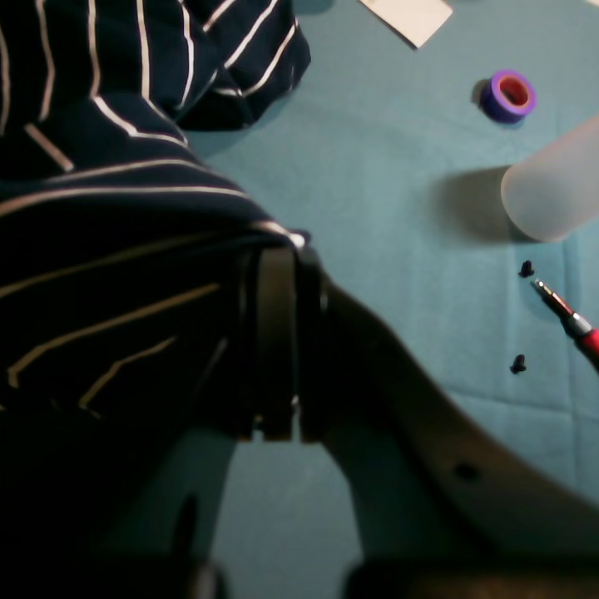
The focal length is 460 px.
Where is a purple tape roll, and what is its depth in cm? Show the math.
Pixel: (507, 98)
Endpoints: (489, 80), (525, 115)
Apparent size = √((525 - 489)² + (115 - 80)²) = 50 px
True size ≈ 4.8 cm
Depth = focal length · true size / apparent size = 460 · 4.8 / 50 = 44.2 cm
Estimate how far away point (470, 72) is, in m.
0.456
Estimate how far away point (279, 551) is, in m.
0.277
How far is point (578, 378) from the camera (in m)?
0.384
